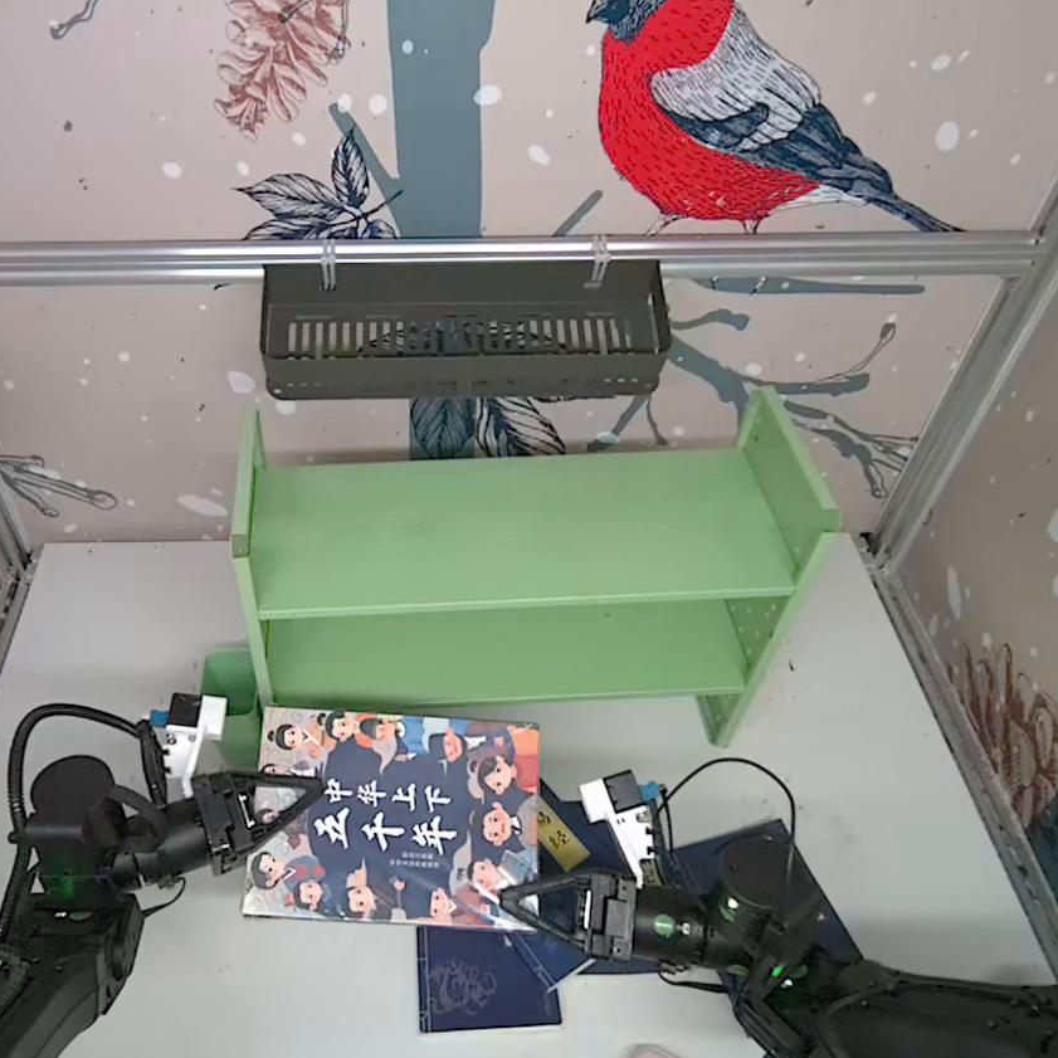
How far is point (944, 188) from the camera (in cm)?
90.1
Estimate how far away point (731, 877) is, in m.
0.643
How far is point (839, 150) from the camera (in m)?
0.890
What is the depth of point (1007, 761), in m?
1.033
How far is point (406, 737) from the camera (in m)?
0.772
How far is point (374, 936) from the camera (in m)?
0.887
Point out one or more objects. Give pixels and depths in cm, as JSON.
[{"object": "green wooden shelf", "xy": [536, 578], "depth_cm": 81.7}, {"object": "black hanging basket", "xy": [331, 331], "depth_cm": 95.0}]
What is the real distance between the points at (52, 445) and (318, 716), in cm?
60.4
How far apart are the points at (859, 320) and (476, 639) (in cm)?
56.5
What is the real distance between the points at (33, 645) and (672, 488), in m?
0.782
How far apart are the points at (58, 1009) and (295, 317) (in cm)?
69.0
